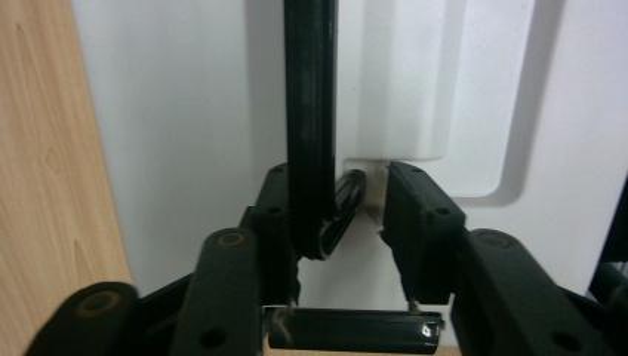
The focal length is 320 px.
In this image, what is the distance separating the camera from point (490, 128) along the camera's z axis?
0.450 ft

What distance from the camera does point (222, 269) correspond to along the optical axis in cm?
6.5

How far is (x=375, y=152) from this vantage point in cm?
14.2

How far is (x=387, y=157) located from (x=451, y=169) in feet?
0.10

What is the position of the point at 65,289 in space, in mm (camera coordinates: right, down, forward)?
(-239, 108, 307)

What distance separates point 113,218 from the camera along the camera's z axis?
0.918 ft

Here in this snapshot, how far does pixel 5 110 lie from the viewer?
25.1 cm

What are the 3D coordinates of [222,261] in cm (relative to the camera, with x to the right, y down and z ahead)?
(-1.9, 1.7, 6.7)

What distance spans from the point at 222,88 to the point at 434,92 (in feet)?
0.29

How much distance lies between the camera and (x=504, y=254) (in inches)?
2.70

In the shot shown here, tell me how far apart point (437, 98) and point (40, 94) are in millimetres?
286

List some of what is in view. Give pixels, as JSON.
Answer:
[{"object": "handle bar", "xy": [311, 111]}]

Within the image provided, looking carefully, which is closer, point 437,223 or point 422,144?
point 437,223

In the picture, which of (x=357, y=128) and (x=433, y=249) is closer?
(x=433, y=249)

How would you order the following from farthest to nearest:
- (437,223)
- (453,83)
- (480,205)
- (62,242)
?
1. (62,242)
2. (480,205)
3. (453,83)
4. (437,223)

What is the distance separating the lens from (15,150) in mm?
261

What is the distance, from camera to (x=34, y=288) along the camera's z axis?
1.011ft

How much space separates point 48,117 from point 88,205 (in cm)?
7.7
